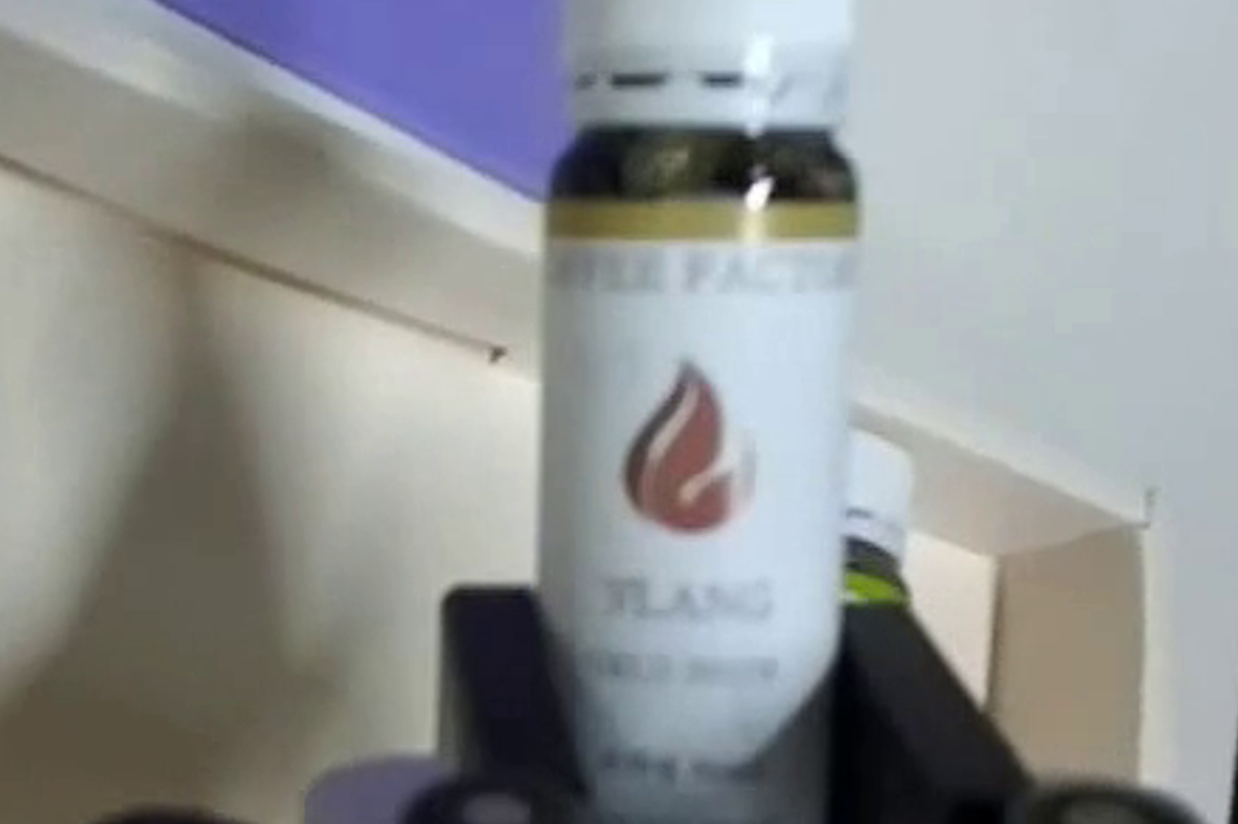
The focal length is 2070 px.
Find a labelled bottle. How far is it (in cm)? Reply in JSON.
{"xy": [700, 204], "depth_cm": 14.8}
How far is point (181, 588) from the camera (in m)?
0.227
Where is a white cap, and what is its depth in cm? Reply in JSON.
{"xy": [712, 21], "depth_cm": 14.8}
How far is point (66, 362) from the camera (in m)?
0.227
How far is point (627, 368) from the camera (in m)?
0.152
